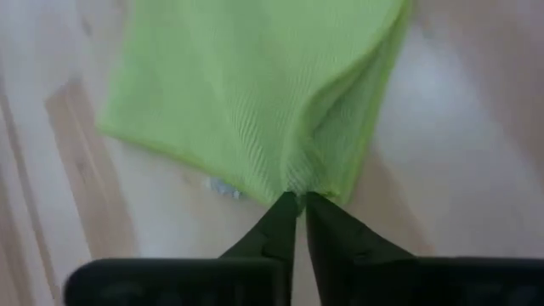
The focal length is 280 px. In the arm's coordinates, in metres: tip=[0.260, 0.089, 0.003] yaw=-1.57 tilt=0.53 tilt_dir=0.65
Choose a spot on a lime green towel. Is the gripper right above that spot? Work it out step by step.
Lime green towel: pixel (250, 77)
Going straight down, the gripper lands at: (309, 197)
Offset right in the image ≈ -0.028 m
Offset up in the image ≈ 0.057 m
Image right, in the arm's axes = (cos(yaw), sin(yaw)) = (cos(-1.57), sin(-1.57)) = (0.001, -1.000)
Image up, in the arm's axes = (-sin(yaw), cos(yaw)) = (1.000, 0.001)
Move = offset right * image right + offset up * image up = -0.028 * (0.001, -1.000) + 0.057 * (1.000, 0.001) = (0.057, 0.028) m
Goal = tip + move = (0.260, 0.089) + (0.057, 0.028) = (0.317, 0.117) m
Length of the move = sqrt(0.057^2 + 0.028^2) = 0.064 m
Lined up (within 0.02 m)? 0.064 >= 0.02, so no
